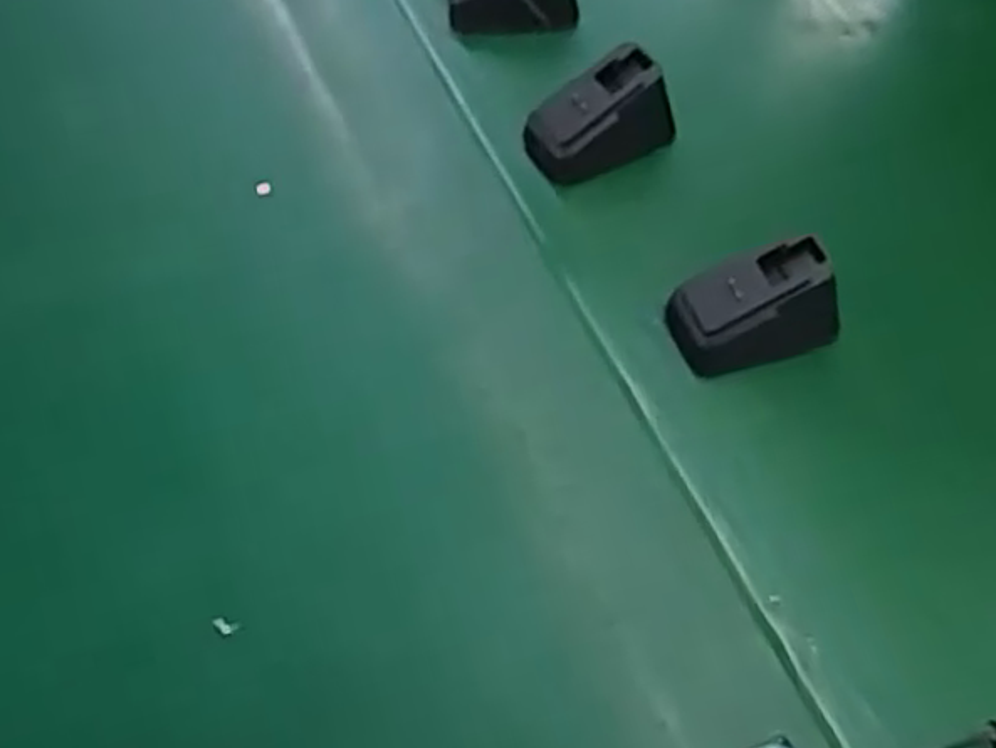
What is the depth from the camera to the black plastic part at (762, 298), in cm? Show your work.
Edge pixels: (670, 338), (836, 282)
Actual span across the line of sight: about 7.3 cm
Span in the image = sqrt((836 - 670)^2 + (338 - 282)^2) = 175 px
Focal length: about 1120 px
Distance from the camera = focal length * actual span / span in the image = 1120 * 7.3 / 175 = 46.7 cm
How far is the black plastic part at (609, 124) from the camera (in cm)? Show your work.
Edge pixels: (530, 160), (664, 77)
Actual span across the line of sight: about 7.4 cm
Span in the image = sqrt((664 - 530)^2 + (160 - 77)^2) = 158 px
Distance from the camera = focal length * actual span / span in the image = 1120 * 7.4 / 158 = 52.5 cm
